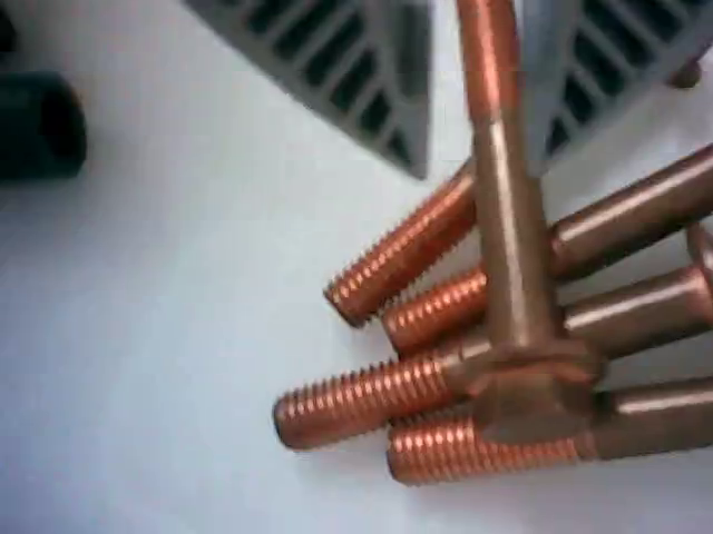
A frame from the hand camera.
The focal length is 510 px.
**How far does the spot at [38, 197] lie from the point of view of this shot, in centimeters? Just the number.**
15.8

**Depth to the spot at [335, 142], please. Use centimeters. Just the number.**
15.4

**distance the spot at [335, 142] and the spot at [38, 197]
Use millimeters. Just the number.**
94

